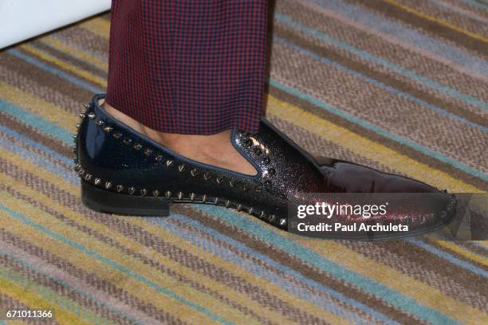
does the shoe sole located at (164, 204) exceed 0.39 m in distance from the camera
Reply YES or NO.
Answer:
YES
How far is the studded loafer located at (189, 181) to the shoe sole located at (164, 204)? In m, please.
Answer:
Roughly 0.035 m in a straight line.
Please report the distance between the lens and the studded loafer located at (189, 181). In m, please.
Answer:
Roughly 0.889 m.
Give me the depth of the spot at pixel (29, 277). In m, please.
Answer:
It's roughly 0.869 m from the lens.
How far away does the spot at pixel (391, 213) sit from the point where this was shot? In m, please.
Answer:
It's about 0.892 m away.
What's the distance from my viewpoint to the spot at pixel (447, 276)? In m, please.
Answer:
Close to 0.883 m.
